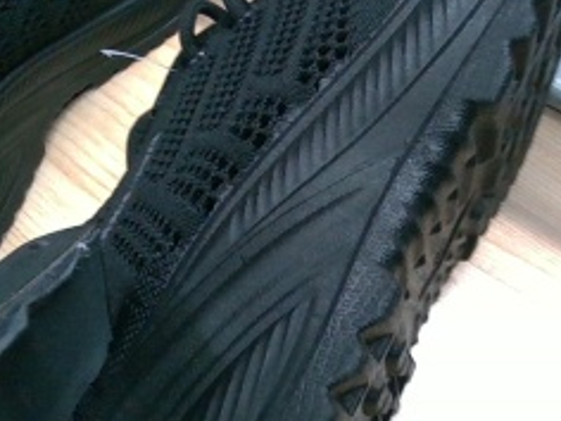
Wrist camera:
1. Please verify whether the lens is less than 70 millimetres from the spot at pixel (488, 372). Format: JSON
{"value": false}
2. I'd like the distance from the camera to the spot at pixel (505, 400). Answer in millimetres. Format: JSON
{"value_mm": 155}
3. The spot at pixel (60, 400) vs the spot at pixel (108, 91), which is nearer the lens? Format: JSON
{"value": "spot at pixel (60, 400)"}
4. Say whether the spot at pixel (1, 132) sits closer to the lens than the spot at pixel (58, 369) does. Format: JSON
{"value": false}
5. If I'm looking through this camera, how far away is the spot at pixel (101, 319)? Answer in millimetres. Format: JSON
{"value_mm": 83}
